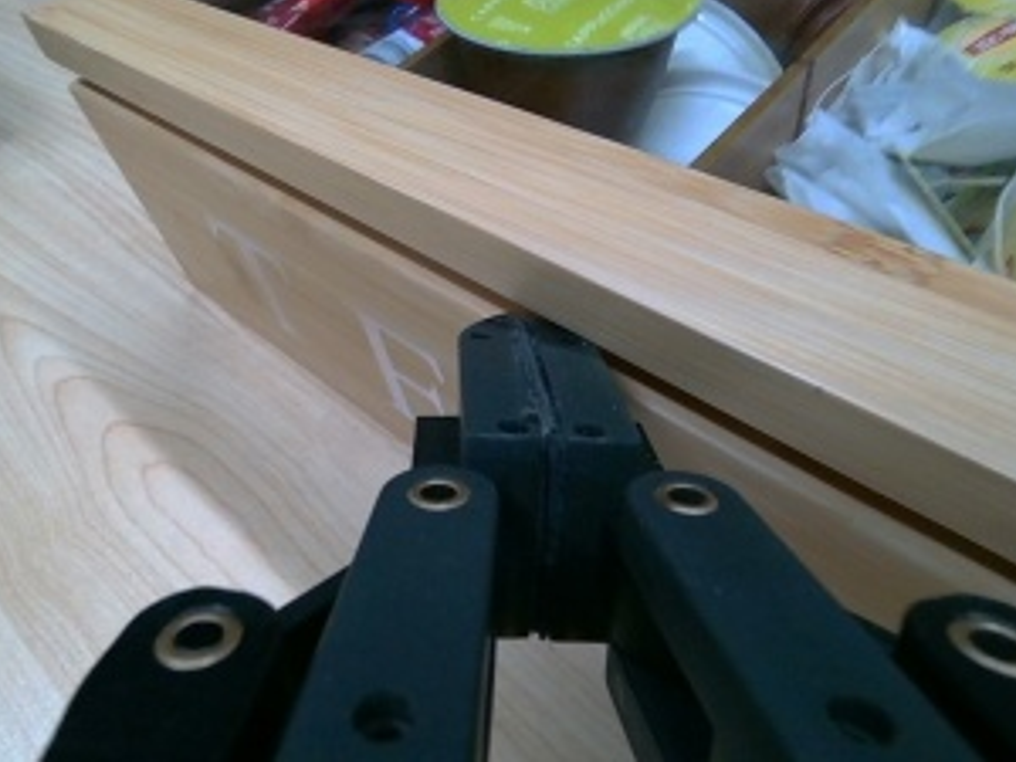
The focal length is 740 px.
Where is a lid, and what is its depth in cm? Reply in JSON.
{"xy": [546, 5], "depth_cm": 14.1}
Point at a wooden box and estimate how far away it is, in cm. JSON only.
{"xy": [933, 411], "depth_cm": 6.6}
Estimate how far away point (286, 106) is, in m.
0.130
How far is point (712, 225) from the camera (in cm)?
8.7
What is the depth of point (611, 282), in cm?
8.1
